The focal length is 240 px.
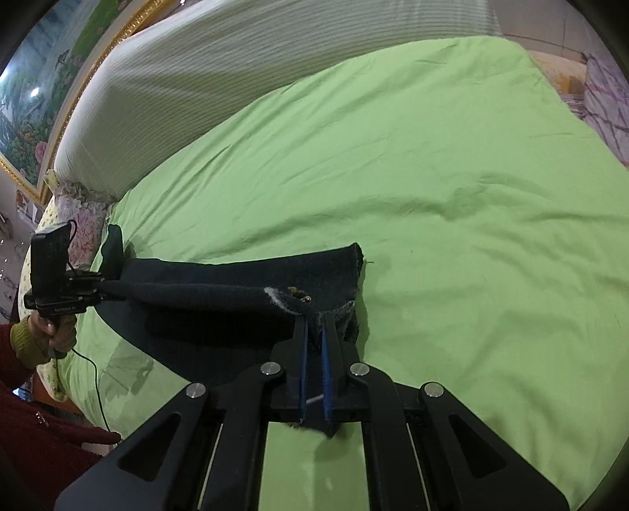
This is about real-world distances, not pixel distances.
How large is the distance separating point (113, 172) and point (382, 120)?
85.0cm

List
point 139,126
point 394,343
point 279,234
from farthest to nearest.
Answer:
point 139,126 → point 279,234 → point 394,343

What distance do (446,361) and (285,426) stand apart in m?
0.135

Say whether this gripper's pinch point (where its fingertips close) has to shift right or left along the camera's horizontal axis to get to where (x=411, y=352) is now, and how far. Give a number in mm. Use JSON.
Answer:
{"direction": "right", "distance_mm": 70}

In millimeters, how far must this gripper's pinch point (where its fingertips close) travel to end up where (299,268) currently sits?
107

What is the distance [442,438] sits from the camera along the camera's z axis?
0.045 m

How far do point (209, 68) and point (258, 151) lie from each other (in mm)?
307

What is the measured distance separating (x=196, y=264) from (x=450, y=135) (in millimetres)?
355

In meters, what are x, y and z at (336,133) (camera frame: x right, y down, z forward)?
(0.033, -0.168, 0.292)

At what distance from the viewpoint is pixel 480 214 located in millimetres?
173

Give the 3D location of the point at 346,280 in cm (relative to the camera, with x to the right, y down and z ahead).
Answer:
(3.0, 1.8, 20.5)

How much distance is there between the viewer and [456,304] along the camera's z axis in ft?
0.509

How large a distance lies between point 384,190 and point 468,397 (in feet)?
0.654

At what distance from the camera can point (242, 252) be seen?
0.913 feet

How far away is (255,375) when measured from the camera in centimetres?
7.5

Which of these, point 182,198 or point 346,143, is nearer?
point 346,143

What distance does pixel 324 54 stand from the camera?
1.290 ft

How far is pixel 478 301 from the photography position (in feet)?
0.482

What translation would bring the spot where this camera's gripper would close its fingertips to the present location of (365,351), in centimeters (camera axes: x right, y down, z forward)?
(3.9, 3.3, 4.2)

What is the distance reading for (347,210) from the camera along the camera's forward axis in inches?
9.39

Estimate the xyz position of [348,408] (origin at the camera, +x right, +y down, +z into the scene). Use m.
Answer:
(0.011, 0.046, 0.064)

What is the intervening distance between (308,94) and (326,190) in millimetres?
257

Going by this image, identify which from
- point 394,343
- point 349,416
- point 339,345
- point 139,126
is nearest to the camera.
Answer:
point 349,416

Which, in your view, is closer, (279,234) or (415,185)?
(415,185)

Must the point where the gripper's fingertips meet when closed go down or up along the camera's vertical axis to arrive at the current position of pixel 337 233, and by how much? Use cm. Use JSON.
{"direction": "up", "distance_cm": 6.1}

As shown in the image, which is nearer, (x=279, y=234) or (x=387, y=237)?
(x=387, y=237)

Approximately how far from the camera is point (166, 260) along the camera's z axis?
0.353m
